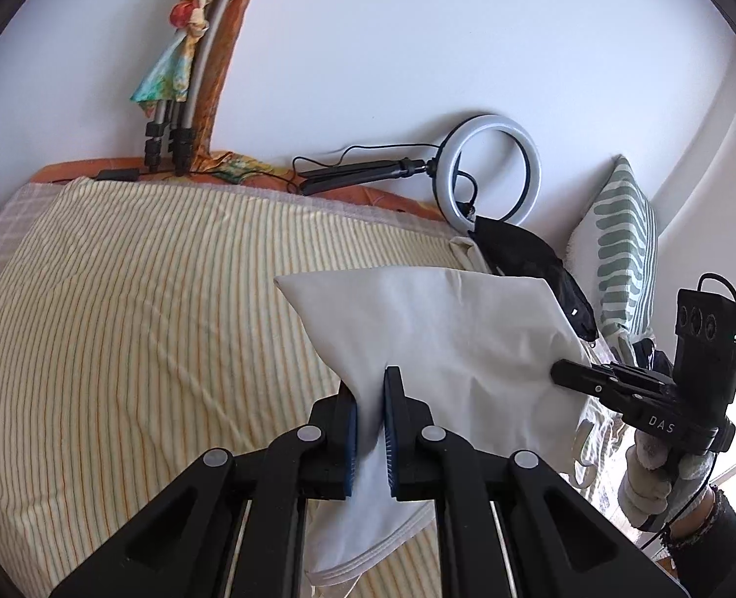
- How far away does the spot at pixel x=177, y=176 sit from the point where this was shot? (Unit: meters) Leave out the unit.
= 0.338
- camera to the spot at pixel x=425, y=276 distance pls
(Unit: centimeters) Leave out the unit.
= 18.3
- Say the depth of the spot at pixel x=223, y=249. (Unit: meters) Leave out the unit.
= 0.287
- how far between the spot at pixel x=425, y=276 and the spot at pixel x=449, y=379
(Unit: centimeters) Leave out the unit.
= 6.4
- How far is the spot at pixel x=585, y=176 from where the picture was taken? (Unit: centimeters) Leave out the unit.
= 62.0
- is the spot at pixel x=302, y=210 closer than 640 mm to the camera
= yes
